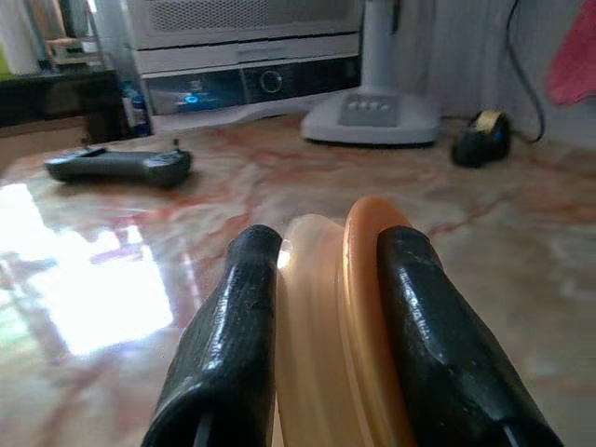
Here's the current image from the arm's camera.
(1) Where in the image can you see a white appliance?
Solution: column 251, row 56
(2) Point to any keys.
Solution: Not in the image.
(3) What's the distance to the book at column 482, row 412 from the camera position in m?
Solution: Not in frame.
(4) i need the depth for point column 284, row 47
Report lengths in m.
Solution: 0.781 metres.
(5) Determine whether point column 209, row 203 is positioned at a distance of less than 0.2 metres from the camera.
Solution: No.
